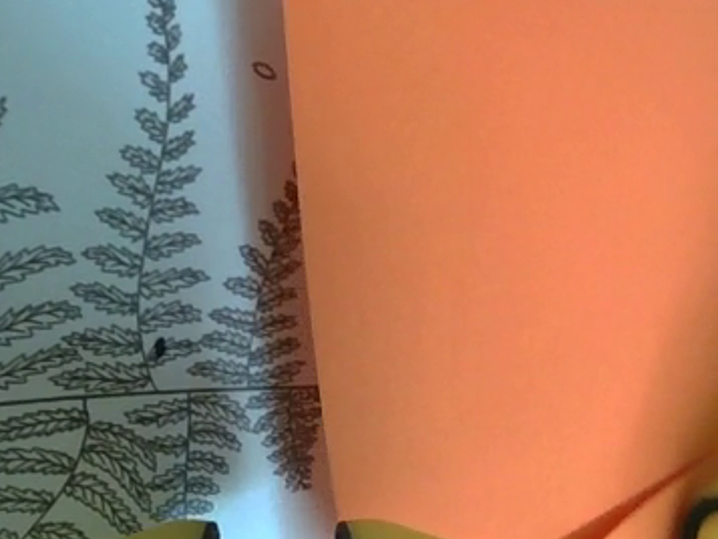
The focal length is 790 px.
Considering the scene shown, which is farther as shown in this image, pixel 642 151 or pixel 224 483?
pixel 642 151

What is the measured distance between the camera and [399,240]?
0.106 meters

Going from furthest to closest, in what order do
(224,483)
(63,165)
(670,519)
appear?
(670,519), (224,483), (63,165)

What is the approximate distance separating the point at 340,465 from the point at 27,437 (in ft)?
0.143

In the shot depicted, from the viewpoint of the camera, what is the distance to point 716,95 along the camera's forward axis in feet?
0.456

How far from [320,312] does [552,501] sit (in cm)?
6.5

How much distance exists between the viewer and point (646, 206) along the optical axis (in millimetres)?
136

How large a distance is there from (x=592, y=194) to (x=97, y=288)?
0.079 m

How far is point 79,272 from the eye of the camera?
0.268 feet

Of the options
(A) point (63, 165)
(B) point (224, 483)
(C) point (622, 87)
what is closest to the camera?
(A) point (63, 165)

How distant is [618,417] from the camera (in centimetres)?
14.6

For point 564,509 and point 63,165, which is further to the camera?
point 564,509

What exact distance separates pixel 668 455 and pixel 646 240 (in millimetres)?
47

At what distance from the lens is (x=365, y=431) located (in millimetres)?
111

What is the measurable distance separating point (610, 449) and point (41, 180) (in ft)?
0.367

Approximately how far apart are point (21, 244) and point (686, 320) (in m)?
0.122

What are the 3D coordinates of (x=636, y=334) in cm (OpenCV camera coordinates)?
(4.8, 1.1, 14.4)

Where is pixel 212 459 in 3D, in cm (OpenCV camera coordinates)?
(-1.9, 2.4, 9.9)

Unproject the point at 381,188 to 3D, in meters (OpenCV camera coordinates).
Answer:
(0.003, -0.010, 0.102)

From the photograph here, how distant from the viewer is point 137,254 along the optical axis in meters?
0.086

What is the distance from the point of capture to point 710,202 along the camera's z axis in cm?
14.7

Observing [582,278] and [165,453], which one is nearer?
[165,453]

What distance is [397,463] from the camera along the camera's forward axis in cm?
11.6
